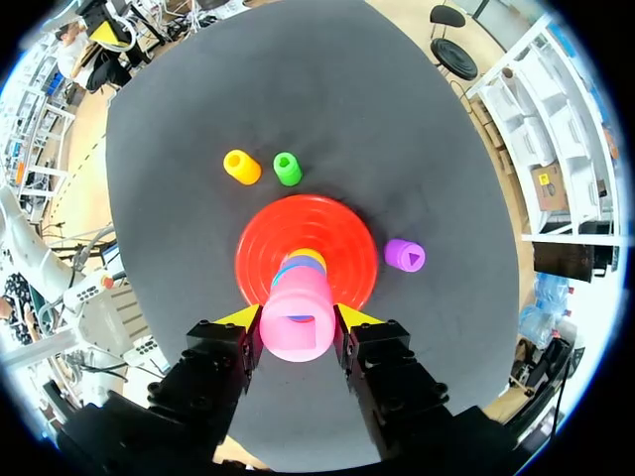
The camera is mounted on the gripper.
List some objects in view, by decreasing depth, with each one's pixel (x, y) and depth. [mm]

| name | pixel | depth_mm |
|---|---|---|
| red plate | [321, 224] | 233 |
| green plastic cup | [286, 166] | 216 |
| yellow plastic cup | [237, 164] | 216 |
| purple plastic cup | [403, 255] | 204 |

